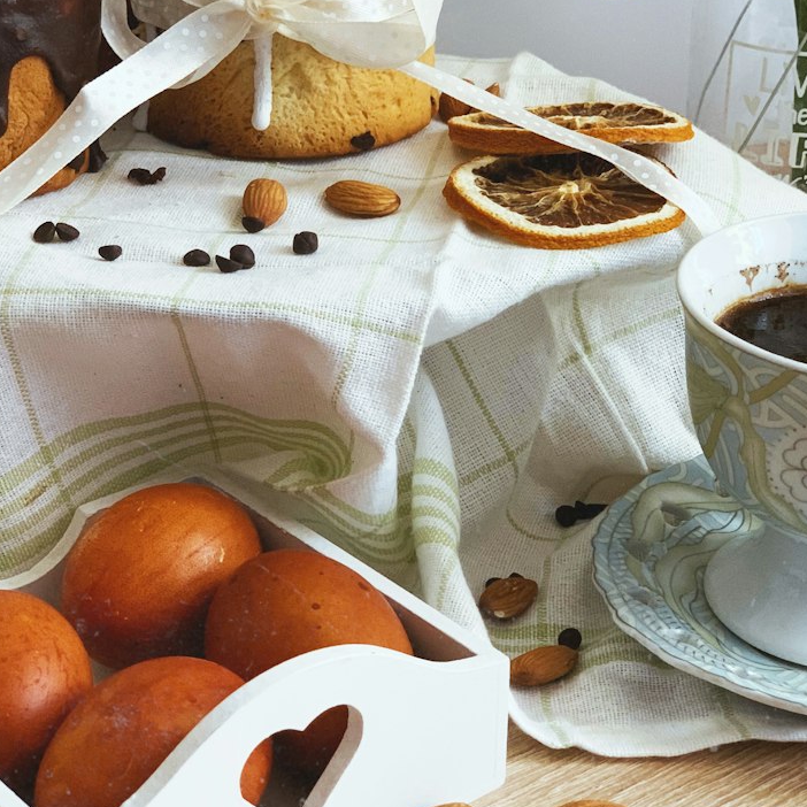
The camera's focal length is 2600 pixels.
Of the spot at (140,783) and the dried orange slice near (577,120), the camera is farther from the dried orange slice near (577,120).
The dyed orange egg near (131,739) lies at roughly 23.0 in from the camera.
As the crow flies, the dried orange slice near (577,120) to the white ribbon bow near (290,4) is 3.6 in.
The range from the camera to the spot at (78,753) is 23.1 in.
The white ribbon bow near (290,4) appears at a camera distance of 29.1 in.
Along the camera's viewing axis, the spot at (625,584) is 26.3 in out.
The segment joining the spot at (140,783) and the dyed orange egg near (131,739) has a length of 0.4 in.
